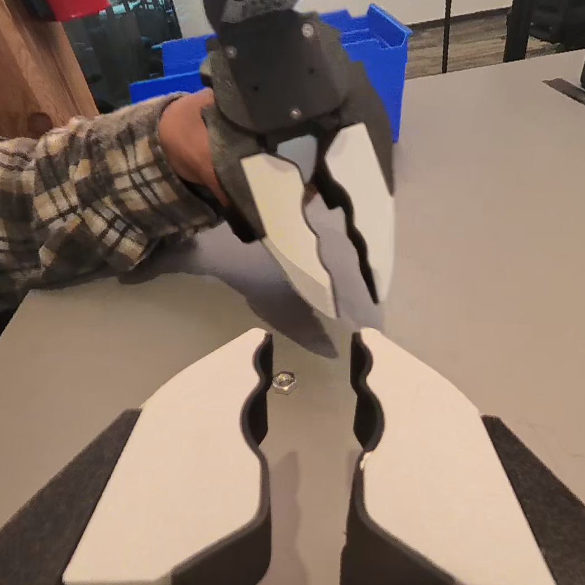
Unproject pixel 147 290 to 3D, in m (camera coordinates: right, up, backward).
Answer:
(-0.118, -0.003, -0.376)

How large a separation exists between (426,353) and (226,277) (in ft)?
0.58

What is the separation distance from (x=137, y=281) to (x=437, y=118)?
1.363ft

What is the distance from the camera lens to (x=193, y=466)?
0.08 m

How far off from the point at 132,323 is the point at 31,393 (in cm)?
8.1

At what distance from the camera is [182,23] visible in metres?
4.49

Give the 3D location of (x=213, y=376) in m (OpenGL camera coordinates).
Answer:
(-0.019, -0.020, -0.103)

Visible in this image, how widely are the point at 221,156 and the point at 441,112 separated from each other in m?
0.45

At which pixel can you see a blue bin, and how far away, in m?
[374, 46], 0.480 m

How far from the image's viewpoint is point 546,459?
197 mm

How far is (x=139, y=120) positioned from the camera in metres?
0.33

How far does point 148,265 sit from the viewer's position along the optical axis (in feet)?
1.34

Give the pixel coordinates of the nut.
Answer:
(284, 381)

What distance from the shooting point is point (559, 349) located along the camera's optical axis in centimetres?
25.2

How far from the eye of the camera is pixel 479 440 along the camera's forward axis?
8.2 cm

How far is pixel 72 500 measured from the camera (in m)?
0.07
